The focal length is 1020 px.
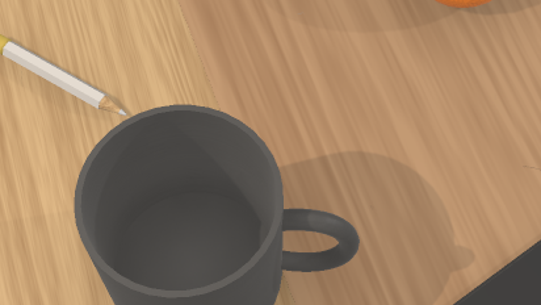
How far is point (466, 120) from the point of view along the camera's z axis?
577 mm

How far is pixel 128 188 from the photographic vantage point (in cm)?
51.3

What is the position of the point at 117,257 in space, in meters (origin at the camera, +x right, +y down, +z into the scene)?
(-0.080, 0.055, 0.540)

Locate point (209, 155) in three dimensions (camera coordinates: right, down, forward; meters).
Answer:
(-0.030, 0.002, 0.509)

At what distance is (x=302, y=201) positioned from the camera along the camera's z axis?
557 millimetres

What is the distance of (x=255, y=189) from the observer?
0.514 metres

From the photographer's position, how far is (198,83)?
1.928ft

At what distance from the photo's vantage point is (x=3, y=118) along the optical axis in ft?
1.899

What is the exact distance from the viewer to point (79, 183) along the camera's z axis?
1.481 ft

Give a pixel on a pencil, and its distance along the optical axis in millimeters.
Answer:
(54, 74), 580 millimeters

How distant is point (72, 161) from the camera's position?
0.568 m

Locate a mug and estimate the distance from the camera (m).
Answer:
[193, 226], 0.547 m
